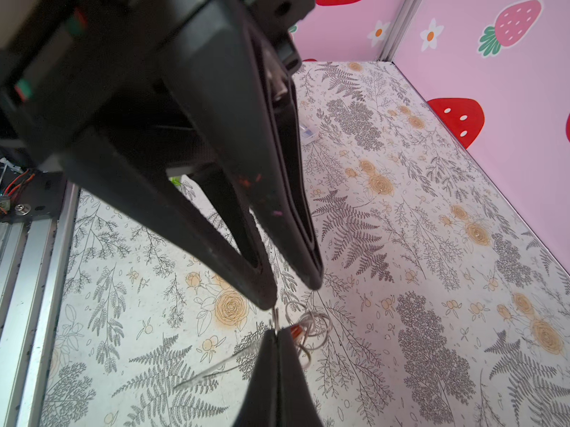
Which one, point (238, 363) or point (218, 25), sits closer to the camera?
point (218, 25)

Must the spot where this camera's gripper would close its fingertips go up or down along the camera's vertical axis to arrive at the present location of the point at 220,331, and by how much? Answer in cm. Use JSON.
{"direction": "down", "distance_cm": 7.9}

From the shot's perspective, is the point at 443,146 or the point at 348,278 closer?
the point at 348,278

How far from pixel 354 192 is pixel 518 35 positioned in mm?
408

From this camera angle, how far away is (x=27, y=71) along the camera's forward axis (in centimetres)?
5.9

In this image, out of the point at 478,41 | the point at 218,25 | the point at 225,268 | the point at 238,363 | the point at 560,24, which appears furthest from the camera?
the point at 478,41

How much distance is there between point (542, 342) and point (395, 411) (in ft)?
0.785

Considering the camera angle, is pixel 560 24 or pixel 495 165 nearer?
pixel 560 24

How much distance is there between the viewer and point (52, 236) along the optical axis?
299 mm

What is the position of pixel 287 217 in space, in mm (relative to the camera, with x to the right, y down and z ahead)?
(1, 1, 72)

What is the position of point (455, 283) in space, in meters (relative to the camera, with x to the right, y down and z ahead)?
(0.247, 0.095, 0.359)

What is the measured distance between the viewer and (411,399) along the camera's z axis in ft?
0.908

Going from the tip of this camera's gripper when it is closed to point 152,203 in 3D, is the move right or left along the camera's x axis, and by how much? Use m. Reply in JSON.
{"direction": "left", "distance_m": 0.035}

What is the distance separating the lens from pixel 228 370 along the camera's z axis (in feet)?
0.849

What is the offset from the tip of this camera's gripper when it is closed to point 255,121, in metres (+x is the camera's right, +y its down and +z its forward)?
(-0.003, -0.069, -0.038)

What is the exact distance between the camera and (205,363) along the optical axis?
0.259 meters

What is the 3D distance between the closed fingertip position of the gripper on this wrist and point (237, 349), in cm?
20.5

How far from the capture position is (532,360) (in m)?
0.322

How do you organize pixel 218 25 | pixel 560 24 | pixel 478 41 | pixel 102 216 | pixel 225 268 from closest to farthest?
pixel 218 25 < pixel 225 268 < pixel 102 216 < pixel 560 24 < pixel 478 41

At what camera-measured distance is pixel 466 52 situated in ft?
1.712

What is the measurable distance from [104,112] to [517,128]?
64.4cm

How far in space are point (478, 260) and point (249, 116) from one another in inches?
18.18

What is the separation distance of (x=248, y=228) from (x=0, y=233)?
1.228 ft

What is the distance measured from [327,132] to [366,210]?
0.173 metres

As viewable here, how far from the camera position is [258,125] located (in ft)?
0.189

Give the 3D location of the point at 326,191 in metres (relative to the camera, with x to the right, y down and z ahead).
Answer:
(0.068, -0.035, 0.402)

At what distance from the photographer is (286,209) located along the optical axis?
0.072 meters
